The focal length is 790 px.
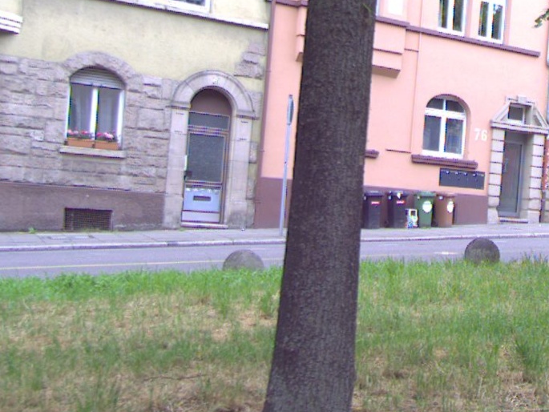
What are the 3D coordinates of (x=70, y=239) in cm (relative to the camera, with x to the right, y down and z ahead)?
(-368, 57, 1526)

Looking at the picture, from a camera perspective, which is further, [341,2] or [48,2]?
[48,2]

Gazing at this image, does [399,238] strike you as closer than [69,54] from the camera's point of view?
Yes

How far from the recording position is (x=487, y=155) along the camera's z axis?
21.7 m

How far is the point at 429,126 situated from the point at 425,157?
425 cm

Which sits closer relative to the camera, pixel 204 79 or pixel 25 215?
pixel 25 215

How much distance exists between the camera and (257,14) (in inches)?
745

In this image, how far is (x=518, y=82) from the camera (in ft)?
72.2

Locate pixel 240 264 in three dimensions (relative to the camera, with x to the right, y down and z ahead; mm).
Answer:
(-329, 591, 8380)

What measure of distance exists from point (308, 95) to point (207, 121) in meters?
15.8

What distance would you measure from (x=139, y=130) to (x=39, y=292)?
1123 cm

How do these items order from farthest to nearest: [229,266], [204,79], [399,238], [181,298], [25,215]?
[204,79] → [25,215] → [399,238] → [229,266] → [181,298]

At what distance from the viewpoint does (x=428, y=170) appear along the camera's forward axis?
69.0 ft

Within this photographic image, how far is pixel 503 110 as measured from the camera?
2238cm

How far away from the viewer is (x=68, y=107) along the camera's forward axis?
18151 millimetres

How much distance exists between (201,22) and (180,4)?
0.60 meters

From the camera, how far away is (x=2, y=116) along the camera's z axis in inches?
671

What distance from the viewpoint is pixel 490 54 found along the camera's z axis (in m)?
21.6

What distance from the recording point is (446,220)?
20232 mm

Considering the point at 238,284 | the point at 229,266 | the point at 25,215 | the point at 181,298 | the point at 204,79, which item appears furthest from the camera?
the point at 204,79

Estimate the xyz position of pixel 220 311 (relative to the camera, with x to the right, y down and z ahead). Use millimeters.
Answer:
(-411, 800, 6388)

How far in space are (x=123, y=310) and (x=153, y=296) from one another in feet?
1.77

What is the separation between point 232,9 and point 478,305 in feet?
44.9
